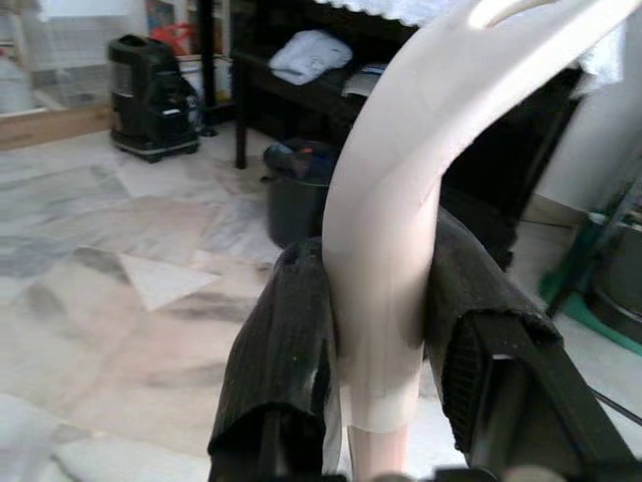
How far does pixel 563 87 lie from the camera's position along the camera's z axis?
961mm

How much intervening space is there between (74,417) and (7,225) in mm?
665

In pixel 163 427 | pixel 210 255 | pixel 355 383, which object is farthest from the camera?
pixel 210 255

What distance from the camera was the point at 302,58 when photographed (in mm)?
1166

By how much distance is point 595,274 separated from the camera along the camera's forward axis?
0.793 metres

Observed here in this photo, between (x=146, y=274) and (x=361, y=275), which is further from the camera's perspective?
(x=146, y=274)

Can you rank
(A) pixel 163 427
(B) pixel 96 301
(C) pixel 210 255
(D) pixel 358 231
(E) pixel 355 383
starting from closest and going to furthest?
(D) pixel 358 231 → (E) pixel 355 383 → (A) pixel 163 427 → (B) pixel 96 301 → (C) pixel 210 255

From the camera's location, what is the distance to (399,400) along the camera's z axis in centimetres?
9.5

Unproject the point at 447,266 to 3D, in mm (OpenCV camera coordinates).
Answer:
(21, 5, 68)

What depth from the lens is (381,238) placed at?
0.064m

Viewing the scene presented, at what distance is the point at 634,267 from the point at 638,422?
30.3 cm

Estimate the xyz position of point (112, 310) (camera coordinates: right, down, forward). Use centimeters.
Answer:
(-50.1, 18.2, 95.4)

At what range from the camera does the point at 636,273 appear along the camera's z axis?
2.606 feet

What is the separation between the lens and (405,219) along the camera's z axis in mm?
63

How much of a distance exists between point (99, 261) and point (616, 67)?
4.326 ft

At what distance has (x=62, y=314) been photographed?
926 millimetres

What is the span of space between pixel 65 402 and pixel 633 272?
1165 millimetres

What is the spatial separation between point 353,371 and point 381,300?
25mm

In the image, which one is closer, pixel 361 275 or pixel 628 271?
pixel 361 275

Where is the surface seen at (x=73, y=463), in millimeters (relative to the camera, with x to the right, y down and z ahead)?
(-450, 414, 722)

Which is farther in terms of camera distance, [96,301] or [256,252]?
[256,252]

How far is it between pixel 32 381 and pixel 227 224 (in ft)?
2.114

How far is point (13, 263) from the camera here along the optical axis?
102.3 centimetres
